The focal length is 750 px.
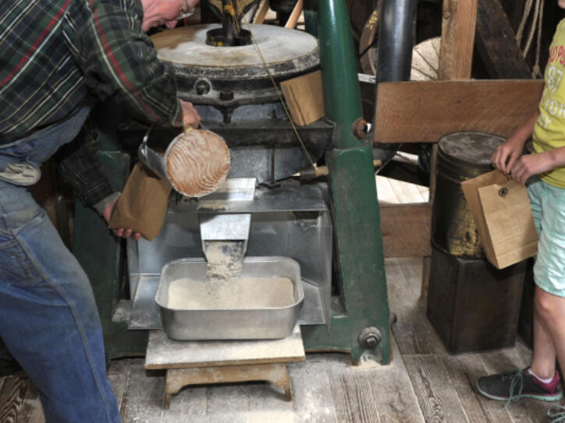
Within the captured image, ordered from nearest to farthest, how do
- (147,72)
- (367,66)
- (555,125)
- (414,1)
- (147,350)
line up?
(147,72) < (555,125) < (147,350) < (414,1) < (367,66)

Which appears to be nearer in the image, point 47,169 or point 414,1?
point 47,169

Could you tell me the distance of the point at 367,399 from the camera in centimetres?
246

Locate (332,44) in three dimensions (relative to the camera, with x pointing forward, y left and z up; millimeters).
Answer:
(2257, -152, 507)

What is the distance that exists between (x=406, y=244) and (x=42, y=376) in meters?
1.65

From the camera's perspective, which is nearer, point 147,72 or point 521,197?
point 147,72

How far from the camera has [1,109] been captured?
1.63m

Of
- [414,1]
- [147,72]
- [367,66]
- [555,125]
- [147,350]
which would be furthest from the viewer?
[367,66]

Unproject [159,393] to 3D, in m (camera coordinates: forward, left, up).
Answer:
(2.49, 0.40, -0.59)

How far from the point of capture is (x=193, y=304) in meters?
2.55

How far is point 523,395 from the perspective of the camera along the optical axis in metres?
2.43

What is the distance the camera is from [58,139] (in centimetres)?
182

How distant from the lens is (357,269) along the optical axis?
2.51m

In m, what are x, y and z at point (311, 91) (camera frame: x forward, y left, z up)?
(2.35, -0.09, 0.38)

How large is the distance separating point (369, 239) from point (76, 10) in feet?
4.20

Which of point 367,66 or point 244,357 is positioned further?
point 367,66

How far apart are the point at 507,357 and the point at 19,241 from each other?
1.74 metres

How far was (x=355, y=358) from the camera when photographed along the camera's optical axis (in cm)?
260

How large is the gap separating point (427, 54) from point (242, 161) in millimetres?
1696

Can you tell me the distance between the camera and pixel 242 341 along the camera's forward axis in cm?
240

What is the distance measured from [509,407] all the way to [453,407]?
0.18m

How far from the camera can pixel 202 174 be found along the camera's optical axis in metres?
1.88

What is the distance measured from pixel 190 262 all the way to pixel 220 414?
52cm
